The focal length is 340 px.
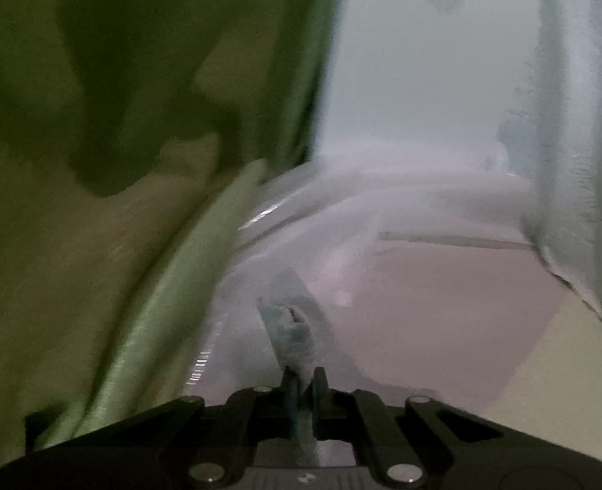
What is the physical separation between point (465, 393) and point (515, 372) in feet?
0.26

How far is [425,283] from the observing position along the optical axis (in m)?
0.34

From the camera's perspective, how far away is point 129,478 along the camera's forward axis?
4.6 centimetres

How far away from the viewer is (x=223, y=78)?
26.4 cm

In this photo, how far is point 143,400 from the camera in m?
0.15

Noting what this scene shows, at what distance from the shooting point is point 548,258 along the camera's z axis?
44.3cm

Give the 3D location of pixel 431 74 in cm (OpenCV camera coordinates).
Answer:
(15.9, -21.7, 35.2)

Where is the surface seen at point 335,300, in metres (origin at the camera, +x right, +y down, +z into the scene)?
(0.031, 0.050, 0.299)

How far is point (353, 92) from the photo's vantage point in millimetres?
325

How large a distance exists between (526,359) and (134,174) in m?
0.43

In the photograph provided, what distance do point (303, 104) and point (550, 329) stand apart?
0.40m

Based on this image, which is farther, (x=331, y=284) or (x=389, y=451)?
(x=331, y=284)

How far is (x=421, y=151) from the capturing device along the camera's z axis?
420 mm

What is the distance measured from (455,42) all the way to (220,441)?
46.7 cm

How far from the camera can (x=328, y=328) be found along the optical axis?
27.6cm

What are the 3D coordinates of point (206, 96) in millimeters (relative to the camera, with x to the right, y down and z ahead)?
(-82, -132, 264)

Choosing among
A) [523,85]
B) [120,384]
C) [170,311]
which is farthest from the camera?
[523,85]

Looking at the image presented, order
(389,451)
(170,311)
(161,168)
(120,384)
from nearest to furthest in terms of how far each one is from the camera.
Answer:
(389,451) < (120,384) < (170,311) < (161,168)

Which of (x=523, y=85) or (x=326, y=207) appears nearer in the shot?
(x=326, y=207)

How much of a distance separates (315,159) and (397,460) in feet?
1.02

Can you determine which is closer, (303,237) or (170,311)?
(170,311)

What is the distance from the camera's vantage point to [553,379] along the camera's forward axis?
27.3cm

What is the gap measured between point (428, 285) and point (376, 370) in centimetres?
13.0
